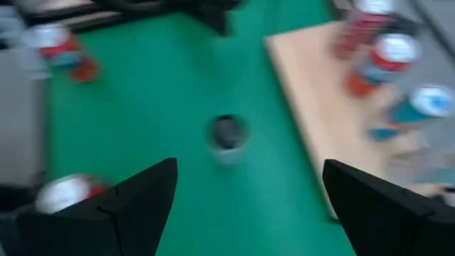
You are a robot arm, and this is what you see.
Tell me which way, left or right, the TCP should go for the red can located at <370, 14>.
right

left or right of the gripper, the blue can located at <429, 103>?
Right, no doubt.

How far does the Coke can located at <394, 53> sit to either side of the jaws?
Around 24.0 cm right.

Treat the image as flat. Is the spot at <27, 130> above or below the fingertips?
The spot at <27, 130> appears above the fingertips in the image.

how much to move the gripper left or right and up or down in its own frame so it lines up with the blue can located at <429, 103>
Shift 26.8 cm right and 2.3 cm down.

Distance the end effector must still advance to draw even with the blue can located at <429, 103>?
21.7 cm more.

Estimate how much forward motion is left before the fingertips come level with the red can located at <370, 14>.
Approximately 33.4 cm.

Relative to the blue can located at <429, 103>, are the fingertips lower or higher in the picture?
In the picture, the fingertips appear lower than the blue can located at <429, 103>.

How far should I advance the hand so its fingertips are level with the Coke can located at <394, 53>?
27.1 cm in the pointing direction.

